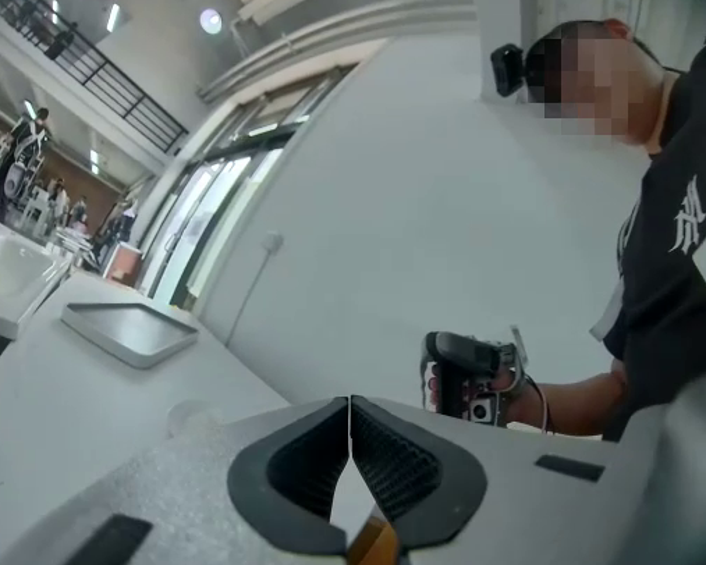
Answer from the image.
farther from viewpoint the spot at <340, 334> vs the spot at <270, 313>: the spot at <270, 313>
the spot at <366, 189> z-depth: 932 mm
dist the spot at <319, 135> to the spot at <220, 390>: 1498 mm
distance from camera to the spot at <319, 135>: 1245 mm
